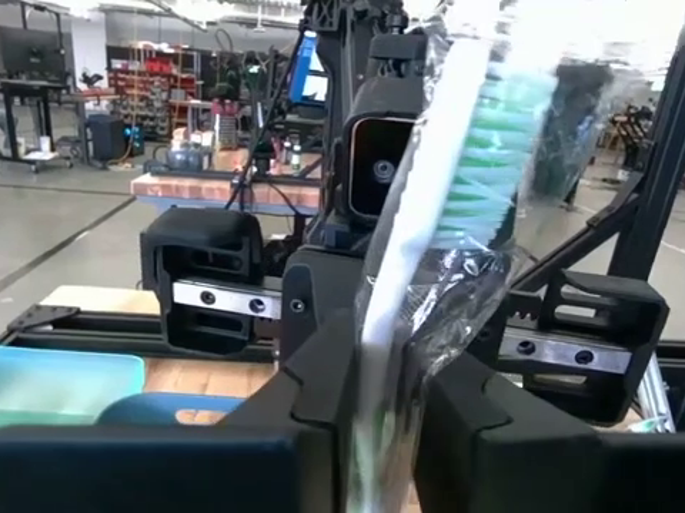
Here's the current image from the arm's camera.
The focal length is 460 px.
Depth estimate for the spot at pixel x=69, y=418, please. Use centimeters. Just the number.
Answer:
44.1
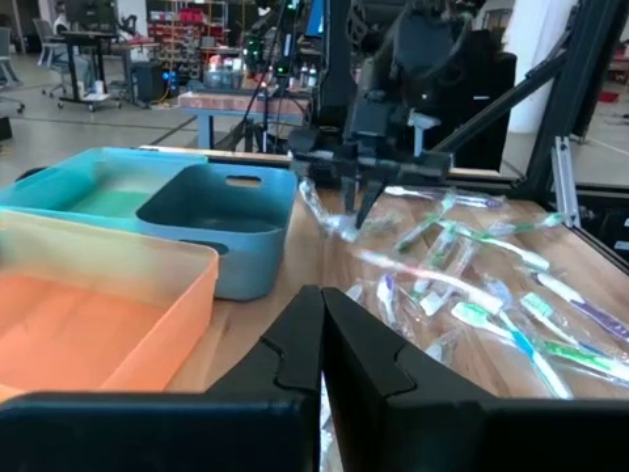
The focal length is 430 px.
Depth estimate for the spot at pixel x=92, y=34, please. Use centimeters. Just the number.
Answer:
470.4
